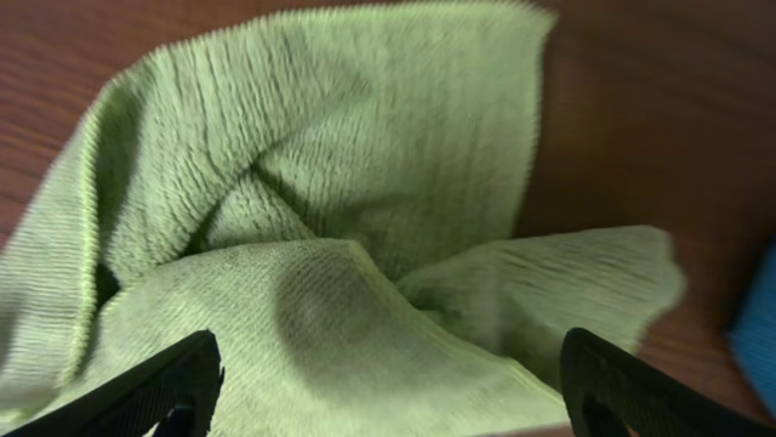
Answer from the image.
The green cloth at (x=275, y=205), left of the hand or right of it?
left

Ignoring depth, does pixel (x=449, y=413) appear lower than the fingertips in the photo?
yes

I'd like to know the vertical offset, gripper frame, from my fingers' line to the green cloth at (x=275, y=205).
up by 1.1 centimeters

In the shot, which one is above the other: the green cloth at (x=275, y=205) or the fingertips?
the green cloth at (x=275, y=205)

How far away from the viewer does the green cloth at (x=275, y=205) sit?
15.5 centimeters

